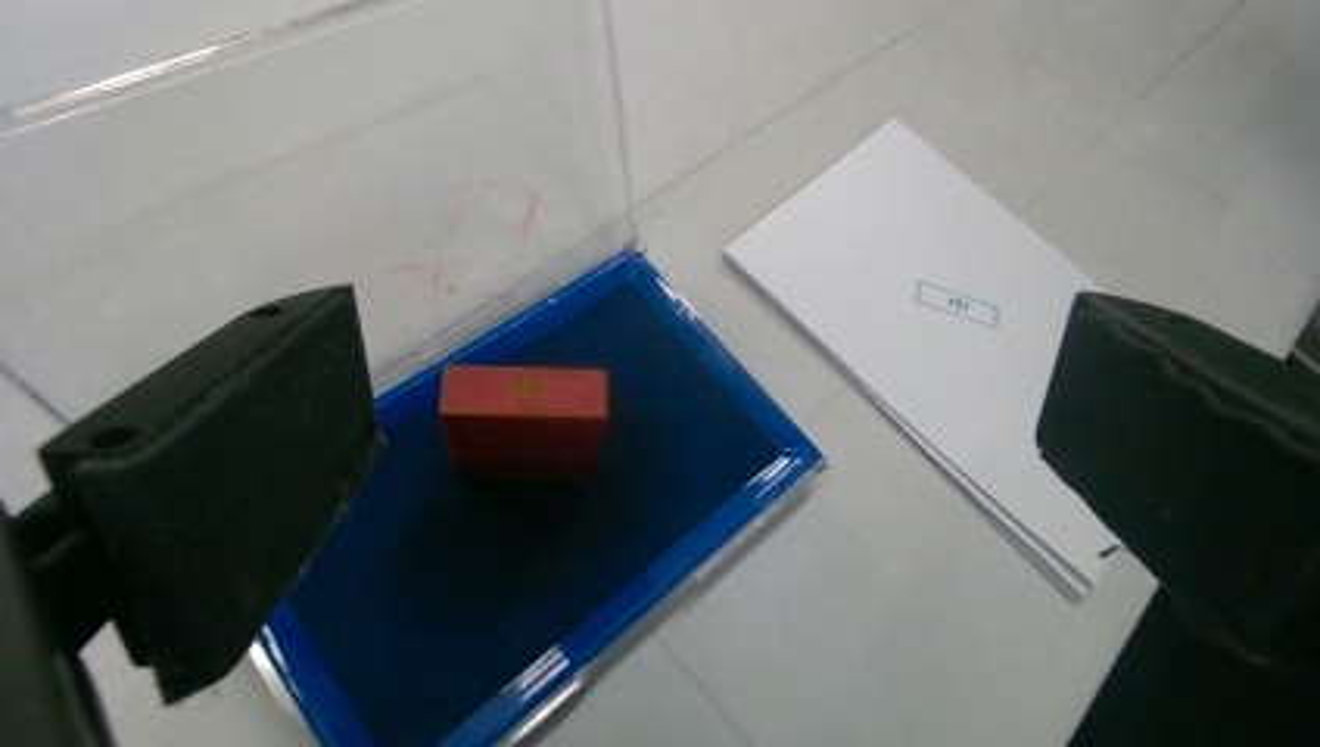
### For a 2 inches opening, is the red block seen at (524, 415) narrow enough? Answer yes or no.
Yes.

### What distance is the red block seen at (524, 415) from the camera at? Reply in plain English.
The red block seen at (524, 415) lies at roughly 14.1 centimetres from the camera.

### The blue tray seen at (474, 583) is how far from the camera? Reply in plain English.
The blue tray seen at (474, 583) is at a depth of 15.5 centimetres.

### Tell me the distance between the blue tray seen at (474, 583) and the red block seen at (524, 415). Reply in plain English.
distance from the blue tray seen at (474, 583) to the red block seen at (524, 415) is roughly 4.4 centimetres

